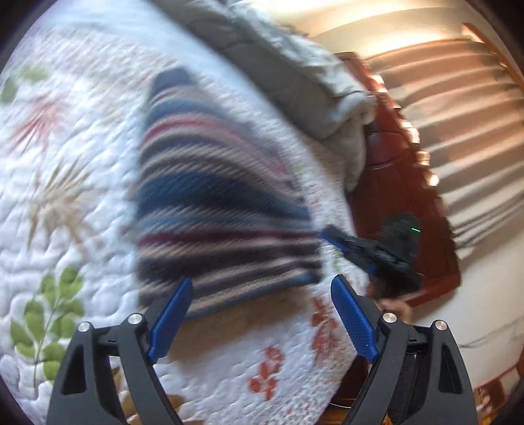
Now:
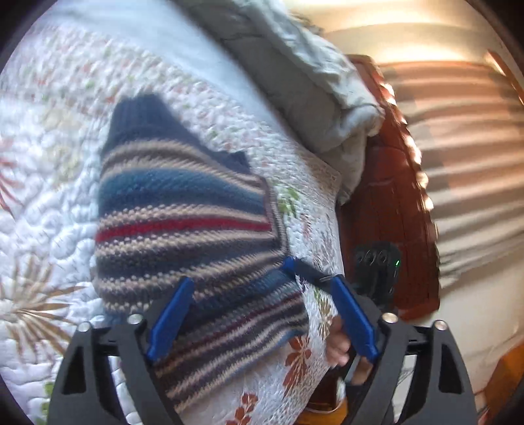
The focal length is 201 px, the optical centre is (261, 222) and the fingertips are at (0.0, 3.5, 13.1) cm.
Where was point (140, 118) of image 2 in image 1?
[173, 83]
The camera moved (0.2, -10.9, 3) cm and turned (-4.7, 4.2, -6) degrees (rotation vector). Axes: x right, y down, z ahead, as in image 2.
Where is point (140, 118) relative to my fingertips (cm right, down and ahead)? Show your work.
In image 1: (173, 83)
Lens distortion: too large to triangulate
Depth ≈ 12.8 cm
Right of the camera ≈ -10.1 cm
Down from the camera ≈ -8.6 cm
From the fingertips = (right, down, depth) - fingertips = (-10.1, -8.6, 12.8) - (0.0, 3.5, 13.1) = (-10.1, -12.1, -0.3) cm
Between the fingers? no
